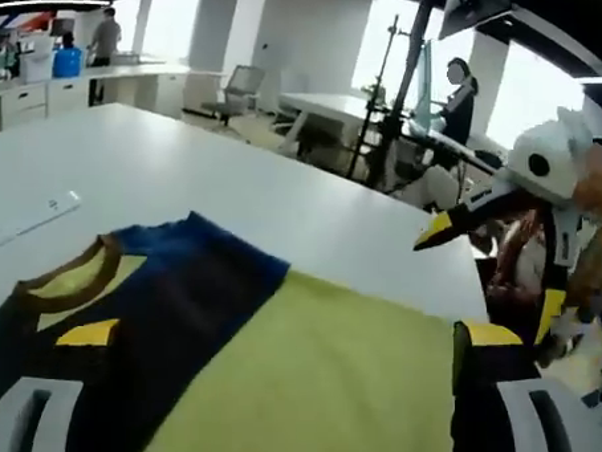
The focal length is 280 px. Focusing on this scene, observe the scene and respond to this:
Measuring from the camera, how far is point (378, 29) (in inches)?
144.66

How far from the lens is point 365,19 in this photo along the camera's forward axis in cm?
365.1

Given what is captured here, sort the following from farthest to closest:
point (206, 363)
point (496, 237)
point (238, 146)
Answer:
point (496, 237)
point (238, 146)
point (206, 363)

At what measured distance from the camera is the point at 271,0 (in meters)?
3.890

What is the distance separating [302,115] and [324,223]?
5.855ft

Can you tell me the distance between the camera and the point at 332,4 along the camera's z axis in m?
3.681

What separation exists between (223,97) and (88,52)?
262.2 cm

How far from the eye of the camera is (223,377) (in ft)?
0.617

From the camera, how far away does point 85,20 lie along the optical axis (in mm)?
3770

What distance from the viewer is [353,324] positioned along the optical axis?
26.9 cm

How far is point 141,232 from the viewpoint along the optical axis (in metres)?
0.293

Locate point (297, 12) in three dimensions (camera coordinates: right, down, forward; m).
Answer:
(-0.011, -3.712, 3.888)

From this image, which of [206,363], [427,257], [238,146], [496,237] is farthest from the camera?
[496,237]

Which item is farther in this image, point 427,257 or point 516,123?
point 516,123

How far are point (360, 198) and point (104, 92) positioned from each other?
11.472 feet

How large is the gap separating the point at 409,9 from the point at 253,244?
499.4cm

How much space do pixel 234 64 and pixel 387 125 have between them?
3840 millimetres

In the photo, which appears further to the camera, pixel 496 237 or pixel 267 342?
pixel 496 237

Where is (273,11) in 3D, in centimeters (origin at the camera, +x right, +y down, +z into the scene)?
(-44.6, -385.1, 397.2)

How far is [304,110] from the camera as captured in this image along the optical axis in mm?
1998

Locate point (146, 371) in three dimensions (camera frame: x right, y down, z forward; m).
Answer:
(-0.113, 0.112, 0.166)

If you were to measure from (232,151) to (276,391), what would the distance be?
53.2 cm

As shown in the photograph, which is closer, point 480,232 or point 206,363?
point 206,363
